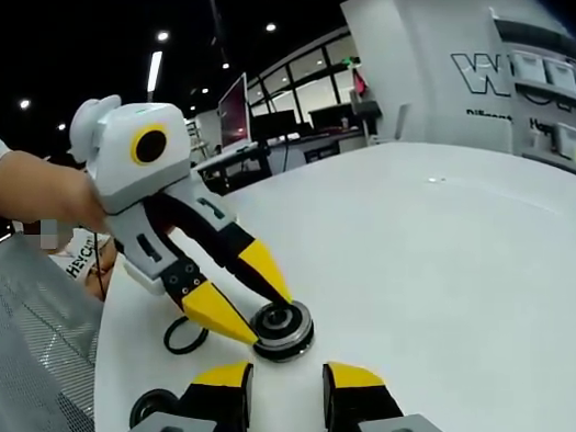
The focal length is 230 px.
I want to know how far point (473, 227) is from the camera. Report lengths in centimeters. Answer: 21.0 cm
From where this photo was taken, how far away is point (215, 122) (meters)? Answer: 4.492 m
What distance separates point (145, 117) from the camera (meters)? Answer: 0.121 m
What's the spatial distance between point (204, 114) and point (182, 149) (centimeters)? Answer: 503.5 cm
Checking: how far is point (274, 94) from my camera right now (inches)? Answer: 159.4 in
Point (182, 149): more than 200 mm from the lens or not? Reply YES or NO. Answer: NO
